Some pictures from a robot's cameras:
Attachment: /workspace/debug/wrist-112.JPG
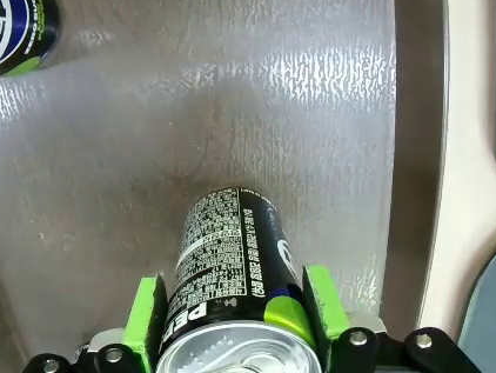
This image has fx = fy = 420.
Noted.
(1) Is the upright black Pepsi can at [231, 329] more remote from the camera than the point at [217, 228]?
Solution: no
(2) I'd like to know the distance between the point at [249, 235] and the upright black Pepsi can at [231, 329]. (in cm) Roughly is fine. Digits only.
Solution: 5
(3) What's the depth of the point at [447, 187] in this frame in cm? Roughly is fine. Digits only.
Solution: 23
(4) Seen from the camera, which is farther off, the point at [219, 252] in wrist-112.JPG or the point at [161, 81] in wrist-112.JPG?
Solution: point at [161, 81] in wrist-112.JPG
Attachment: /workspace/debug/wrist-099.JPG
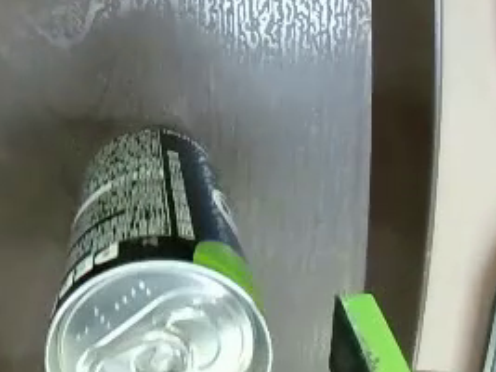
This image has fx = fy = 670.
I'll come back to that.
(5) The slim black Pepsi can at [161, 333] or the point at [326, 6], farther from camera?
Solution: point at [326, 6]
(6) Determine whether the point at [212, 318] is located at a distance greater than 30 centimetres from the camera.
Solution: no
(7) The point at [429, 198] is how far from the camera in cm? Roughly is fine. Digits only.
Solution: 25
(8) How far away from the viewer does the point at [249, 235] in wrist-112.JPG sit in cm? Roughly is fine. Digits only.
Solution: 15
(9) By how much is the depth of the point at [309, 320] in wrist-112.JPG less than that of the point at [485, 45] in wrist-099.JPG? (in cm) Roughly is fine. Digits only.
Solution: 14
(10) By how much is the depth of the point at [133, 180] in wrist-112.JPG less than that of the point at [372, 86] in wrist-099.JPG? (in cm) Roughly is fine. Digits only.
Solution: 4
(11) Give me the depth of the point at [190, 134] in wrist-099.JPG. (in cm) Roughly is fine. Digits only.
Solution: 25
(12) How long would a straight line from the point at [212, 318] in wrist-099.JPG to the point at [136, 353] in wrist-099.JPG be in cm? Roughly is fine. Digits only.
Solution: 2
